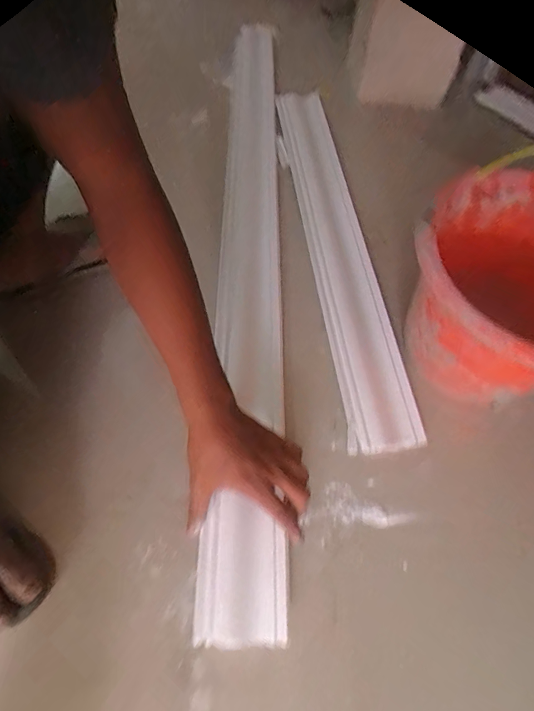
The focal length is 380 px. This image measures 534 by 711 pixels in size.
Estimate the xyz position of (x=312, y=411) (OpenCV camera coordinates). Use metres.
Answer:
(0.060, 0.073, 0.504)

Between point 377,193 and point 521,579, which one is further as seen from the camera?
point 377,193

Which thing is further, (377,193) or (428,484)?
(377,193)

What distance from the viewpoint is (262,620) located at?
0.37 meters

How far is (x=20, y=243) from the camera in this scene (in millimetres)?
582

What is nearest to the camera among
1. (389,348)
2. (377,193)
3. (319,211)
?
(389,348)

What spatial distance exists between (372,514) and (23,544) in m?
0.38

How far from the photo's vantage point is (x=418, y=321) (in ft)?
1.60

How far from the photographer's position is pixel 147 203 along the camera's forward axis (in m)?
0.36

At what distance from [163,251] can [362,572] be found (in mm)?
402

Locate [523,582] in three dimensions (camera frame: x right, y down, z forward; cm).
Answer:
(28.0, 24.9, 42.0)

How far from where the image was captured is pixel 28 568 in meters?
0.38

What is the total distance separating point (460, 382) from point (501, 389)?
0.05 m

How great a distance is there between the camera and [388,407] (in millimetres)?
506

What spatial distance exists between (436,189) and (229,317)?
38.9 cm

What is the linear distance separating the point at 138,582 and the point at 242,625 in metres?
0.12

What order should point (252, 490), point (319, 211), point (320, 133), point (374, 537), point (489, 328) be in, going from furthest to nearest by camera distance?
1. point (320, 133)
2. point (319, 211)
3. point (374, 537)
4. point (252, 490)
5. point (489, 328)

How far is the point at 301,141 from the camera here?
0.82 m

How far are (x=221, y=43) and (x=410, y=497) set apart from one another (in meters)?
1.18

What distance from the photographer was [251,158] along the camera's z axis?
771mm

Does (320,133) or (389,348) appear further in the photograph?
(320,133)

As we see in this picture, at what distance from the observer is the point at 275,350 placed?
0.54 meters

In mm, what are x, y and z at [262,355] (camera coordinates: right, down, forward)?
(-7, 0, 536)
